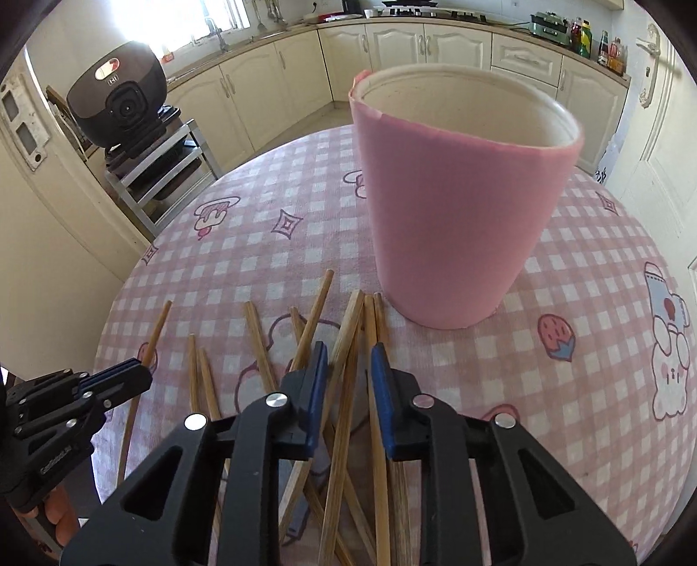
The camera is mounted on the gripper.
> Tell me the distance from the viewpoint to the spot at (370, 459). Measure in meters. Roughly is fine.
Close to 0.12 m.
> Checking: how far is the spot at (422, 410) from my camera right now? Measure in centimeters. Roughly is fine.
7 cm, roughly.
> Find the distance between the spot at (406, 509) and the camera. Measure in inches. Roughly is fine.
Looks like 4 in.
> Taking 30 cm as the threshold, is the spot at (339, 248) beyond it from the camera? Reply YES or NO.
NO
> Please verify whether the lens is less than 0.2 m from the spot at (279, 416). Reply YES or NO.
YES
